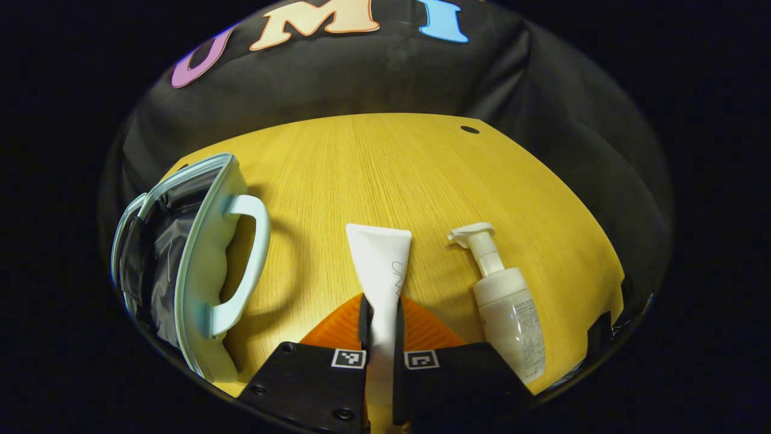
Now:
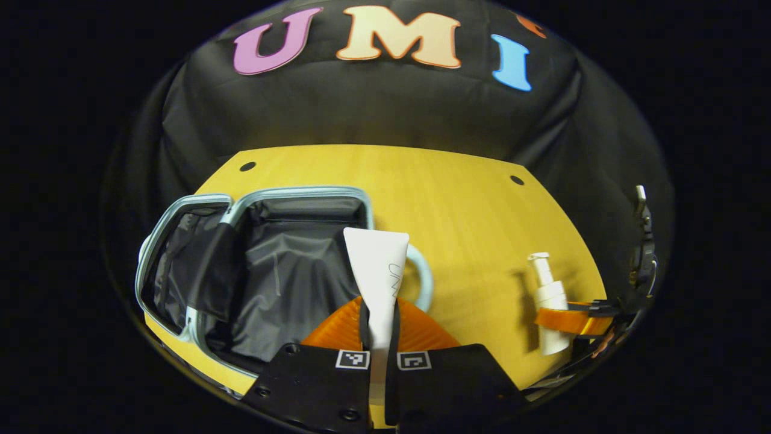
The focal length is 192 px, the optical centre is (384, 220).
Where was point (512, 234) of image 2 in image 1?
[460, 189]
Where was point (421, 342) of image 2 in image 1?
on the gripper
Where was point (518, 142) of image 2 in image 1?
[467, 95]
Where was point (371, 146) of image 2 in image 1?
[295, 124]
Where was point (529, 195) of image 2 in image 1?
[488, 143]
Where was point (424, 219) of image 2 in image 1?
[322, 182]
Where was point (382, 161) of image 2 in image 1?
[299, 135]
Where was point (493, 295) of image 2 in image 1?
[420, 283]
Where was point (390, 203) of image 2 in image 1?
[288, 172]
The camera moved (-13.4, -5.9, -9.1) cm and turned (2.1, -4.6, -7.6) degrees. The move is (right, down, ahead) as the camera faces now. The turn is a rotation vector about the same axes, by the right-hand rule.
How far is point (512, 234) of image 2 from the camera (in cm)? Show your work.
Match in image 1: (460, 189)
Lens distortion: too large to triangulate
Estimated depth ≈ 34.0 cm
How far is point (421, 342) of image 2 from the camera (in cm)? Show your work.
Match in image 1: it moves with the camera, so can't triangulate
Estimated depth ≈ 8.0 cm
